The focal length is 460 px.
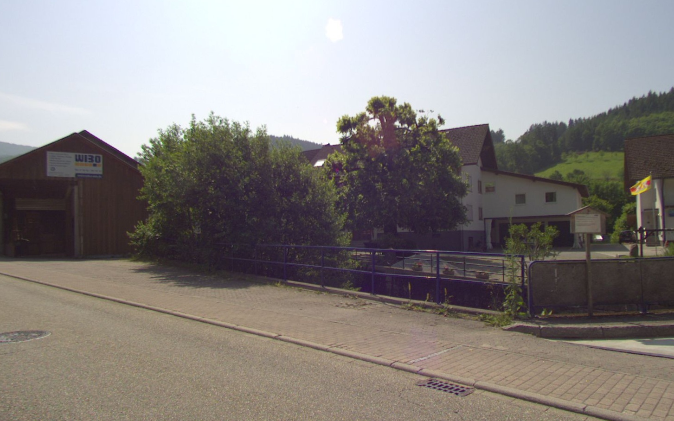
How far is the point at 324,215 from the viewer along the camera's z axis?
672 inches

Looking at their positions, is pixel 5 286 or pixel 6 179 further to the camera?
pixel 6 179

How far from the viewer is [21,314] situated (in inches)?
330

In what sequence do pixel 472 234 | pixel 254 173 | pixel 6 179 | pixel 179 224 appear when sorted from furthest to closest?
pixel 472 234
pixel 6 179
pixel 179 224
pixel 254 173

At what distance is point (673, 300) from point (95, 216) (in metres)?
30.8

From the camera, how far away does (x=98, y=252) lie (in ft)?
98.4

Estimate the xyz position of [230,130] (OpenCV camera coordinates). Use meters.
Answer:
(-3.96, -2.91, 17.42)

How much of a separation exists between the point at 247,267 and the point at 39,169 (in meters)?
19.4

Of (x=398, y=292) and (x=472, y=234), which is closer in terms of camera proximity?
(x=398, y=292)

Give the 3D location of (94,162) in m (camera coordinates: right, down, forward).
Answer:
(-15.62, -2.98, 30.25)

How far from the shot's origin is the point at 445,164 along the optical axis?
33.0 meters

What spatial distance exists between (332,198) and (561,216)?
36567 millimetres

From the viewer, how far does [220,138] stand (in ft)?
58.6

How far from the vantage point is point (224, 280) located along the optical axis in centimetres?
1521

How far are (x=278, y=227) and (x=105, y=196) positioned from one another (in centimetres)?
1951

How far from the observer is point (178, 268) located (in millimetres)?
21020

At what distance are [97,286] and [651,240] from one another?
49987mm

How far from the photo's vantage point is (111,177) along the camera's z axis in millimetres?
30696

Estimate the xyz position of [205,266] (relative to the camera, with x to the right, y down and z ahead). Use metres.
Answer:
(-5.37, 2.22, 19.01)

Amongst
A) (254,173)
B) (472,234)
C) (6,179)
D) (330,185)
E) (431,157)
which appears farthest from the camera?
(472,234)

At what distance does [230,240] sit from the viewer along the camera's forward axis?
16864 millimetres

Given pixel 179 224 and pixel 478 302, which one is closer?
pixel 478 302

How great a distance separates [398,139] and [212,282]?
20.6 meters
